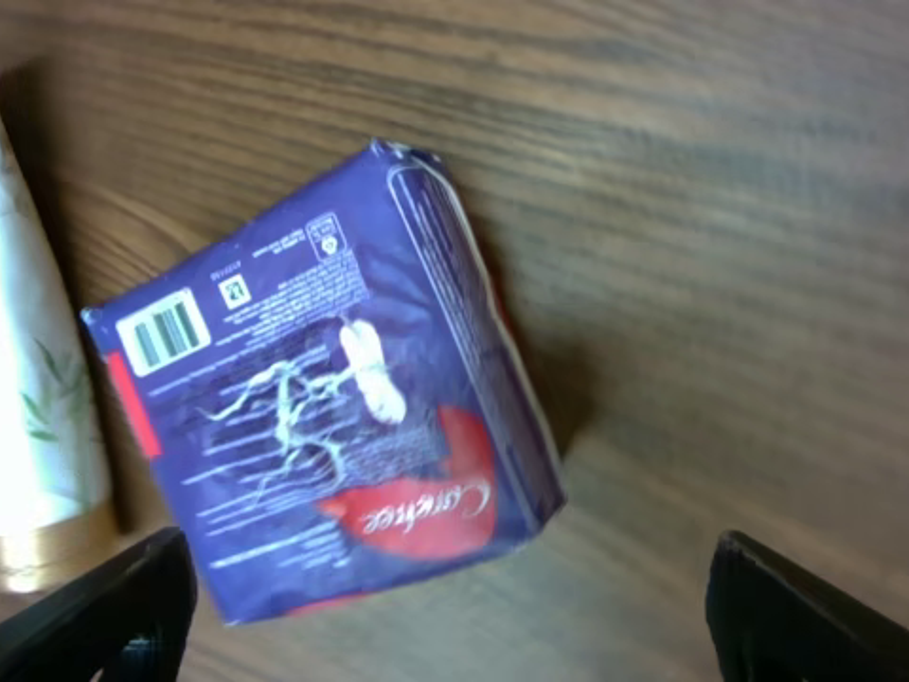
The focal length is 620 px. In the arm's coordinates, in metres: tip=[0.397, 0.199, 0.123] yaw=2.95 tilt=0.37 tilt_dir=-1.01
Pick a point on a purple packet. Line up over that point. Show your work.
Purple packet: at (332, 408)
Going straight down, the gripper lands at: (524, 416)
Error right in the image ≈ -0.052 m
Error up in the image ≈ 0.002 m
Image right, in the arm's axes = (cos(yaw), sin(yaw)) = (cos(2.95), sin(2.95)) = (-0.982, 0.190)
Image up, in the arm's axes = (-sin(yaw), cos(yaw)) = (-0.190, -0.982)
Move = error right · image right + error up · image up = -0.052 · (-0.982, 0.190) + 0.002 · (-0.190, -0.982) = (0.051, -0.012) m
Target = tip + move = (0.397, 0.199) + (0.051, -0.012) = (0.448, 0.187) m
Length of the move = √(0.051² + (-0.012)²) = 0.052 m
Lined up to begin with (within 0.02 m)? 0.052 ≥ 0.02, so no
